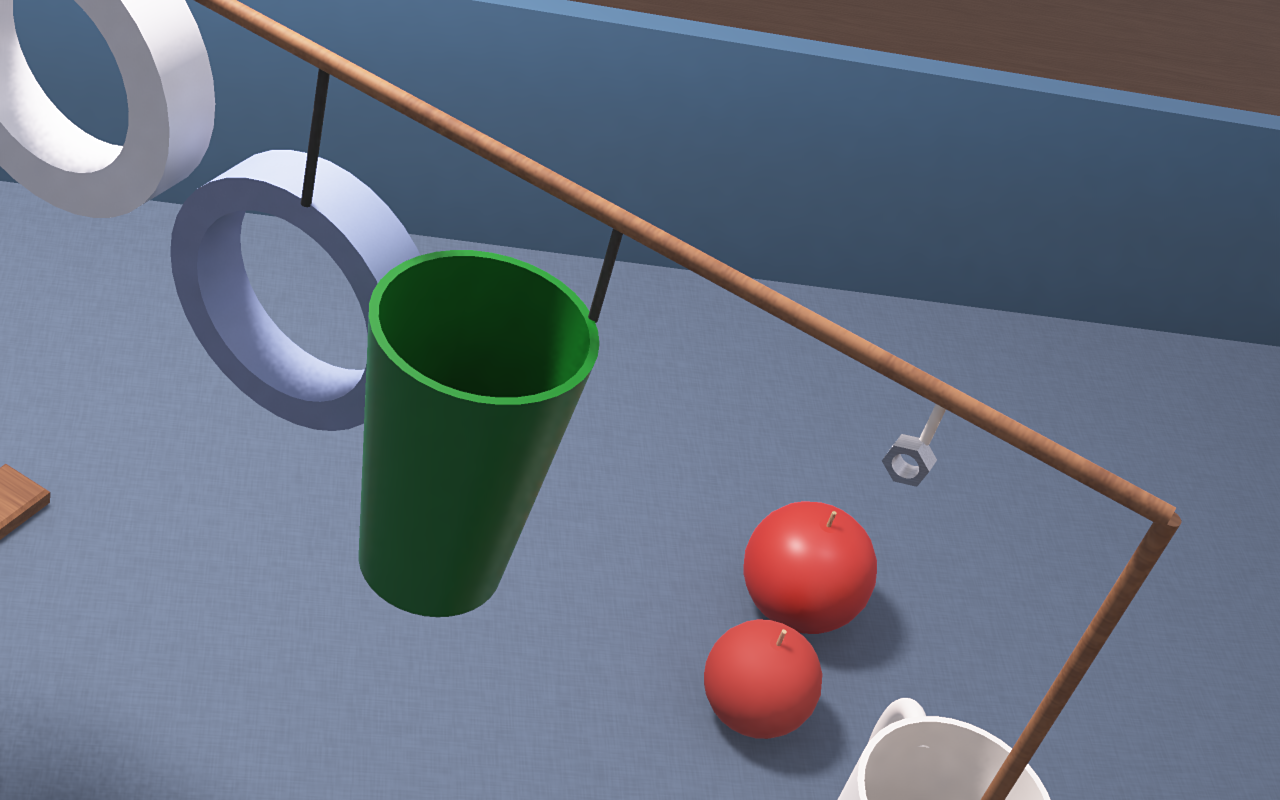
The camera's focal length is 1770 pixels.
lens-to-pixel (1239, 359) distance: 50.0 inches
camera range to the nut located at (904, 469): 20.6 inches
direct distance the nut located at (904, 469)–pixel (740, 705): 15.0 inches
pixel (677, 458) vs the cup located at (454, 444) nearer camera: The cup located at (454, 444)
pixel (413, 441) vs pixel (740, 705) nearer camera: Pixel (413, 441)
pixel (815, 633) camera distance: 37.7 inches
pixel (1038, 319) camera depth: 49.1 inches
